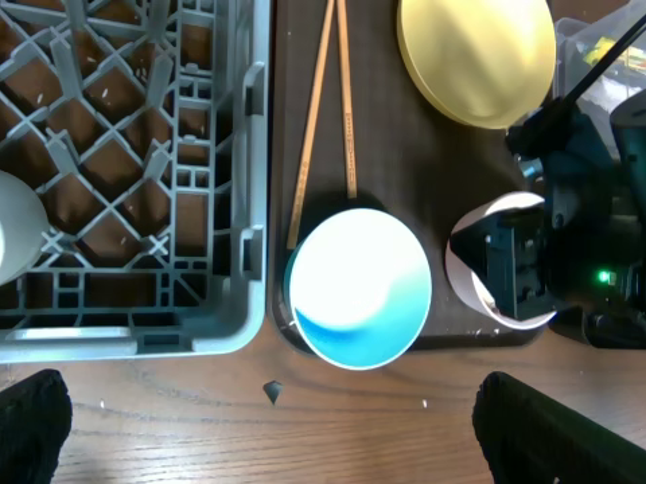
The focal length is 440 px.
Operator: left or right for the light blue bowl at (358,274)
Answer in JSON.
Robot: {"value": "right"}
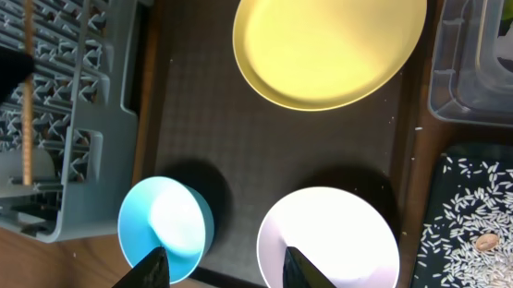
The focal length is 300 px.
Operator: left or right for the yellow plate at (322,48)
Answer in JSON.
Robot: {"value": "right"}
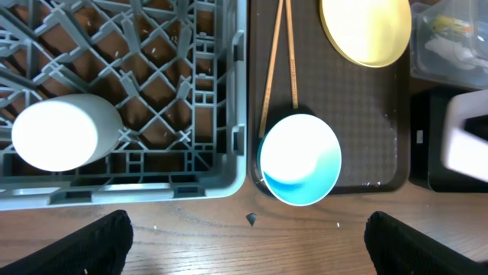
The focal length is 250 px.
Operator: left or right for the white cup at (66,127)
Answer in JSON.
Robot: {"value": "left"}
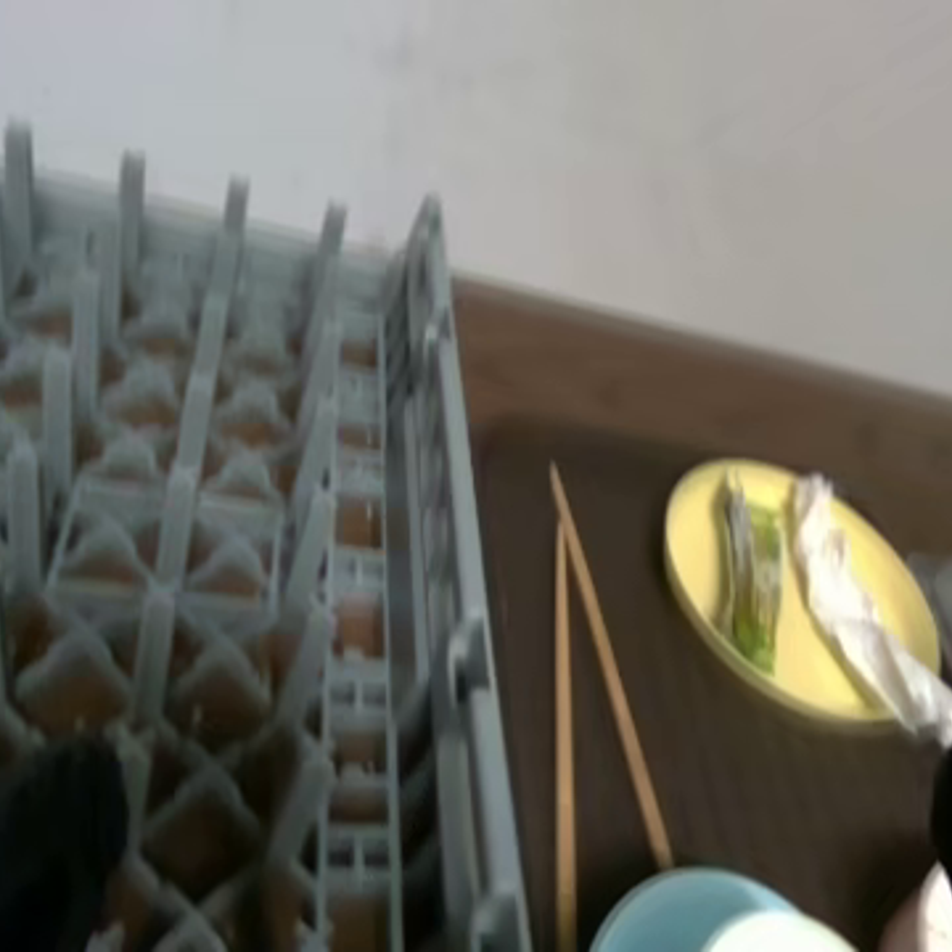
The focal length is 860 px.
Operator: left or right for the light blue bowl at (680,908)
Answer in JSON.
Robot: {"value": "right"}
